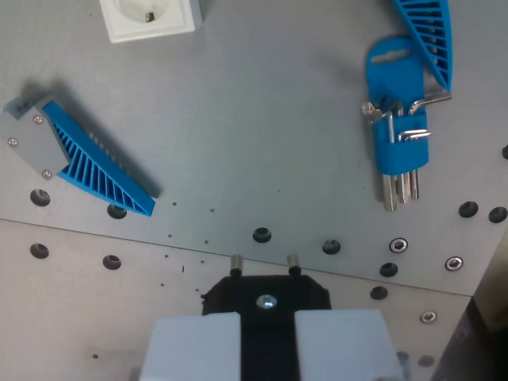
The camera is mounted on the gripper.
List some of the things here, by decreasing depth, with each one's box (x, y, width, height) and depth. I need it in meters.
blue hex key set: [362, 0, 90, 211]; 0.398 m
white power socket: [100, 0, 102, 43]; 0.333 m

